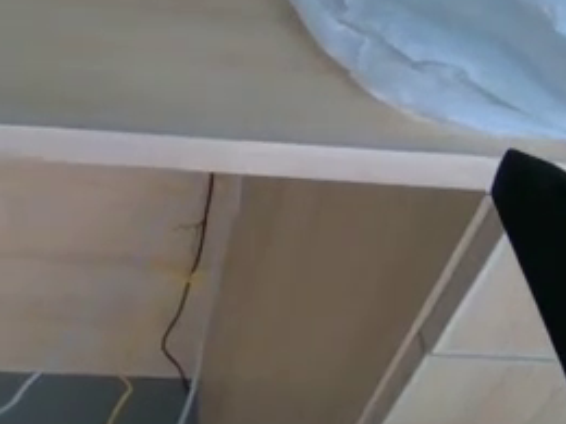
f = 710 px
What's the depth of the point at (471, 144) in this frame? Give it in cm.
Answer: Somewhere near 32.3 centimeters.
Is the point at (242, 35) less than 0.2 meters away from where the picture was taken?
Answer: Nope
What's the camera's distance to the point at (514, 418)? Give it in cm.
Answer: I'd estimate 49.3 centimeters.
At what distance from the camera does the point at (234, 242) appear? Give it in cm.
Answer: It's about 93.2 centimeters away.
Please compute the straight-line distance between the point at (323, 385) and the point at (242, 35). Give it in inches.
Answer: Straight line: 12.8 inches.
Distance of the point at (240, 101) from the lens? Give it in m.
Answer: Looks like 0.315 meters.
